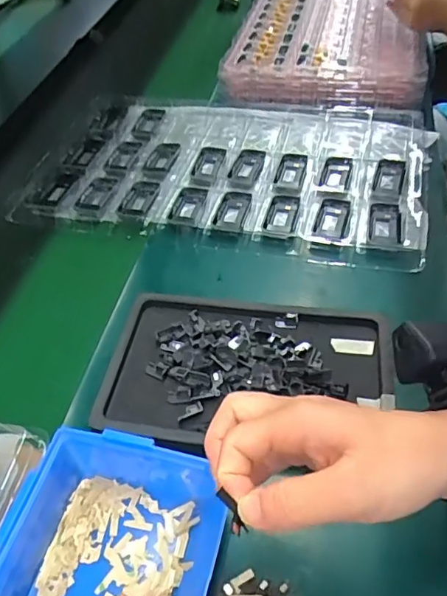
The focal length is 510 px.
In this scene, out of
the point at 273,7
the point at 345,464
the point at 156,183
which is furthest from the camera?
the point at 273,7

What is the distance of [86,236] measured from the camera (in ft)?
2.03

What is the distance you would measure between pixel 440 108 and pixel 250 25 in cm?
52.2

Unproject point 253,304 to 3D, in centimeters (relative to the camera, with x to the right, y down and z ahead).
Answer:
(2.9, 0.6, 50.2)

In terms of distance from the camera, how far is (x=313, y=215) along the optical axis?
614 millimetres

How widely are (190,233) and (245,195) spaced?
0.310 feet

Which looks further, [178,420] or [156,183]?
[156,183]

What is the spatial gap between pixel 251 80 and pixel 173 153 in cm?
17.6

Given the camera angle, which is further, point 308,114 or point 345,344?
point 308,114

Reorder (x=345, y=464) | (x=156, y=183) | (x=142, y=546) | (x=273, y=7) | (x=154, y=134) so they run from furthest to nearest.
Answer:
(x=273, y=7)
(x=154, y=134)
(x=156, y=183)
(x=142, y=546)
(x=345, y=464)

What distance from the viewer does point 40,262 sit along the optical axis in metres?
0.62

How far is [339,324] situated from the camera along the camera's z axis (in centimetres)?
48.9

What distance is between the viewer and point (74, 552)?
364 mm

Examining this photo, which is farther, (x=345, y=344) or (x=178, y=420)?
(x=345, y=344)

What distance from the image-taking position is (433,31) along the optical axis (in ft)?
2.75

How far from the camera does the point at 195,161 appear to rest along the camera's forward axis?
0.70 meters

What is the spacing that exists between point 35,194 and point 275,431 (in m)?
0.53

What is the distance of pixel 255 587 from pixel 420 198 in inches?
18.52

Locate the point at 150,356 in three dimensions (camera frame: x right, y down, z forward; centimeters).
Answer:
(-6.8, 5.5, 47.2)

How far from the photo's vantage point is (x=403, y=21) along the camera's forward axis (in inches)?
31.93

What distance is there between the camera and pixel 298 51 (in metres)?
0.82

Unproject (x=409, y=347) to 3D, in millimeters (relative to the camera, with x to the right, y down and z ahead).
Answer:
(100, 27, 274)

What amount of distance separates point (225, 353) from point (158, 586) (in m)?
0.19
